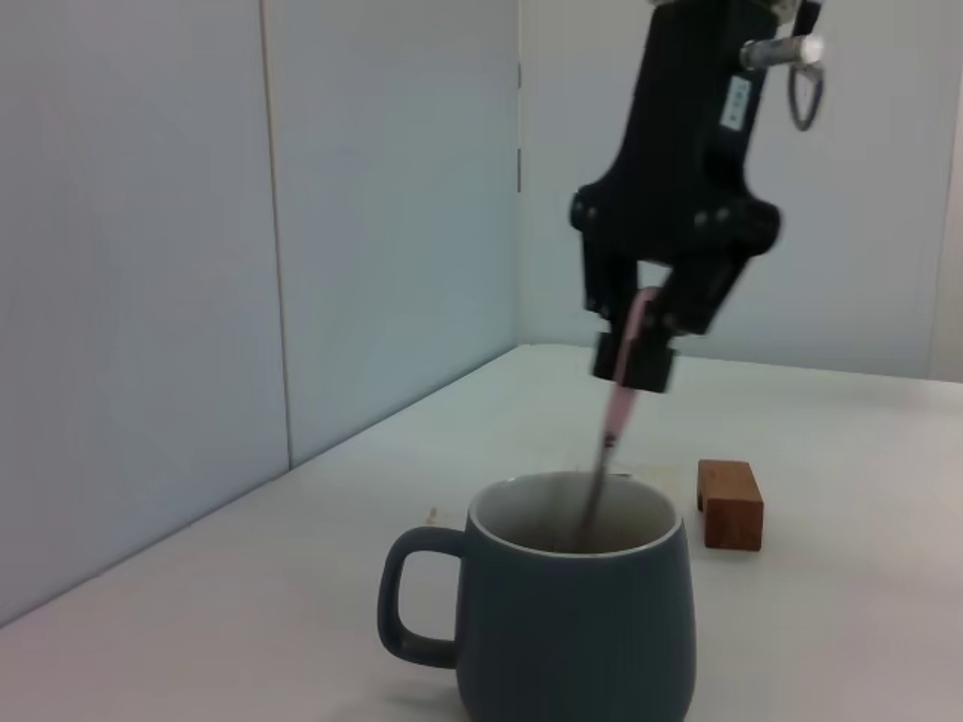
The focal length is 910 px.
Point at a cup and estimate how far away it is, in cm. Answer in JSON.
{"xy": [571, 617], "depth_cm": 31.0}
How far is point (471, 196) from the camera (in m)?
0.860
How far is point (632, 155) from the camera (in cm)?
36.4
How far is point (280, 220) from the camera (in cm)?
60.7
